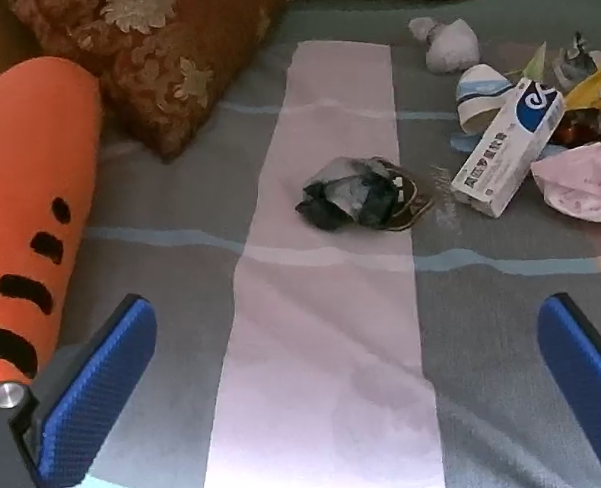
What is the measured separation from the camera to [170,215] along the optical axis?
393 mm

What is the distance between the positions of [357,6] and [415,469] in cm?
72.2

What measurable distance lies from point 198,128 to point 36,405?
430 mm

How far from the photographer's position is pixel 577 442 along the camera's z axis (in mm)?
224

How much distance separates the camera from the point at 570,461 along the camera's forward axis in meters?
0.217

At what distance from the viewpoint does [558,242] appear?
0.332 metres

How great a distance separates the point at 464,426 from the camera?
246 mm

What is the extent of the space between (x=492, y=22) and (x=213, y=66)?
47.1 centimetres

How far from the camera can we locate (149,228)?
1.261ft

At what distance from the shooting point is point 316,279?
334 mm

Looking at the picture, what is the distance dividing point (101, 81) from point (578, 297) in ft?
1.559

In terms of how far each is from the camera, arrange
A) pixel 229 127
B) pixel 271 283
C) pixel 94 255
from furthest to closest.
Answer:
pixel 229 127 → pixel 94 255 → pixel 271 283

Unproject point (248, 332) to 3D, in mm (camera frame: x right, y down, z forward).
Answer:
(-35, 59, 307)

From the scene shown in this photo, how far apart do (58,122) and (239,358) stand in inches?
9.16

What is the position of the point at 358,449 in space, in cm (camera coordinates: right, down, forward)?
(3.0, 11.7, 24.5)

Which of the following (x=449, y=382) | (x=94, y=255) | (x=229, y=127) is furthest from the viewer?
(x=229, y=127)

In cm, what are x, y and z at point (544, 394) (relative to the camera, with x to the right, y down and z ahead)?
(14.5, 9.8, 25.0)

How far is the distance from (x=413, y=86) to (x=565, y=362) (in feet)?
1.561

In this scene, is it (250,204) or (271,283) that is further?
(250,204)

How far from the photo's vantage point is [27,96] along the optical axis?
1.090 ft

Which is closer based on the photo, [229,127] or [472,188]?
[472,188]

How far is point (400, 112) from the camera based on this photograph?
47.4 centimetres

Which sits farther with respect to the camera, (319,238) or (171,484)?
(319,238)
